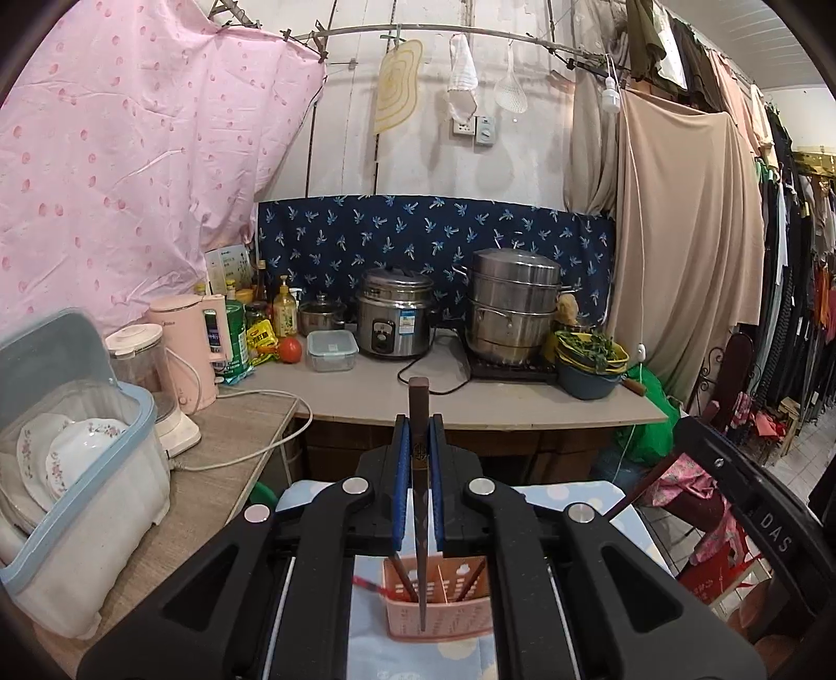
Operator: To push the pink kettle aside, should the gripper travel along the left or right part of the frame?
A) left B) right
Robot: A
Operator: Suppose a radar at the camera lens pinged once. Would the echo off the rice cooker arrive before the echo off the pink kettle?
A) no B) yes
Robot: A
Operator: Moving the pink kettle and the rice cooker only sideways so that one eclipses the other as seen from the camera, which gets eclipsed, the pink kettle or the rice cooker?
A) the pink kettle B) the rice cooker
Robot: B
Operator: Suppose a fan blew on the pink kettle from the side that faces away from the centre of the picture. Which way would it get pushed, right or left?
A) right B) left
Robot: A
